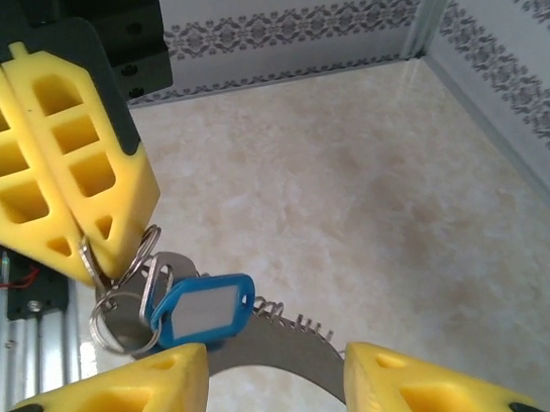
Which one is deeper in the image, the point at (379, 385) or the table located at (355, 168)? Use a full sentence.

When the table located at (355, 168) and the point at (379, 385) are compared by camera distance, the farther is the table located at (355, 168).

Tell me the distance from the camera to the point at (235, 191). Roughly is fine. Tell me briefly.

The depth at the point at (235, 191) is 61 centimeters.

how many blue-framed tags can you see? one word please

one

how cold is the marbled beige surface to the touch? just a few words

can't tell from a photo

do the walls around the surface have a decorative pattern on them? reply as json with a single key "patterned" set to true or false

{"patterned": true}

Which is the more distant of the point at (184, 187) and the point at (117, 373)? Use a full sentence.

Between the point at (184, 187) and the point at (117, 373), the more distant from the lens is the point at (184, 187).

